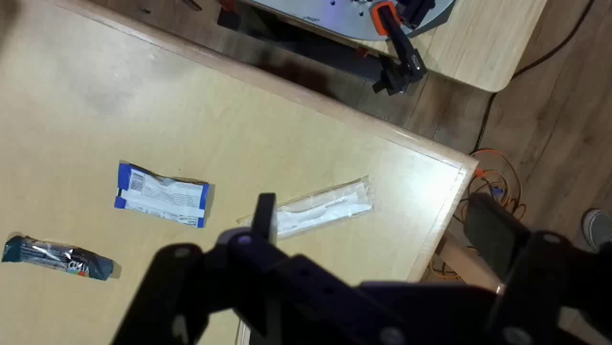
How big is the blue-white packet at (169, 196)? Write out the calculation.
True size ~ 13.5 cm
Edge pixels: (117, 184), (205, 205)
Size in the image = sqrt((205 - 117)**2 + (205 - 184)**2) = 90 px
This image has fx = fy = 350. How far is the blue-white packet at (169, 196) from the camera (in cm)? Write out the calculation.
Distance from the camera = focal length * true size / size in the image = 350 * 13.5 / 90 = 52.5 cm
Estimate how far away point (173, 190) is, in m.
0.52
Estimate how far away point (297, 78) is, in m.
1.30
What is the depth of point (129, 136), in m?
0.53
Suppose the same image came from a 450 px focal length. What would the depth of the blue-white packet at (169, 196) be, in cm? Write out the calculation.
Distance from the camera = focal length * true size / size in the image = 450 * 13.5 / 90 = 67.5 cm
